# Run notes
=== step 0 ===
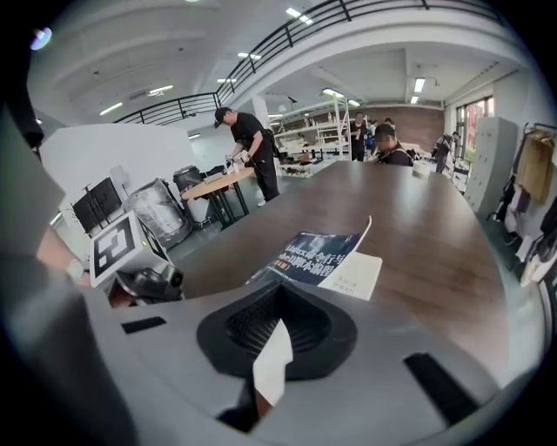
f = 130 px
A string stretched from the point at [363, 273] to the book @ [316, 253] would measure 0.092 m.
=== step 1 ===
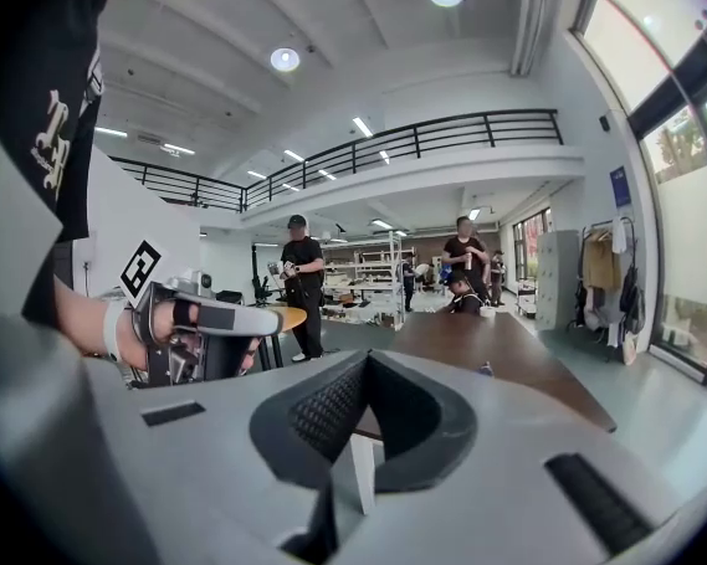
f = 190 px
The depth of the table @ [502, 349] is 0.733 m.
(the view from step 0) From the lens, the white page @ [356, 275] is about 0.189 m away.
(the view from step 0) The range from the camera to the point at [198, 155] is 4.855 m.
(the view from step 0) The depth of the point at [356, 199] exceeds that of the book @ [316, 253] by 0.189 m.
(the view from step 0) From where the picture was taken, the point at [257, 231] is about 0.407 m away.
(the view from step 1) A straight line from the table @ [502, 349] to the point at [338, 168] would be 4.302 m long.
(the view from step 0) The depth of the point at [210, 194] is 1.708 m.
